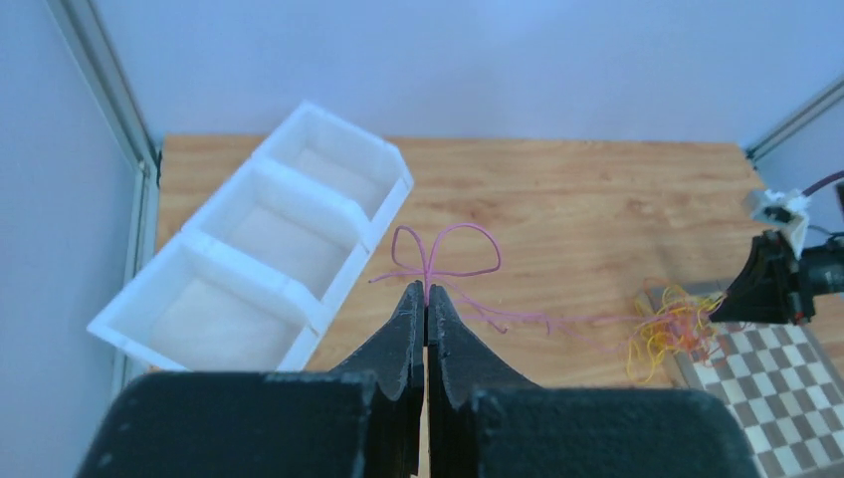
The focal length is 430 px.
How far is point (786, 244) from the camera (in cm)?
48.8
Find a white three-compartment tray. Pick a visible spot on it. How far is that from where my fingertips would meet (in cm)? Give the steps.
Where the fingertips would meet: at (425, 293), depth ≈ 14.9 cm
White three-compartment tray: at (230, 304), depth ≈ 49.6 cm
Forward = object depth - fingertip depth = 49.6 - 14.9 = 34.7 cm
Right of the fingertips ≈ -23.0 cm
Down from the fingertips ≈ 5.3 cm
Distance = √(forward² + right² + down²) = √(34.7² + (-23.0)² + 5.3²) = 42.0 cm
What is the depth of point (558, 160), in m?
0.766
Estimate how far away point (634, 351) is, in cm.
61.0
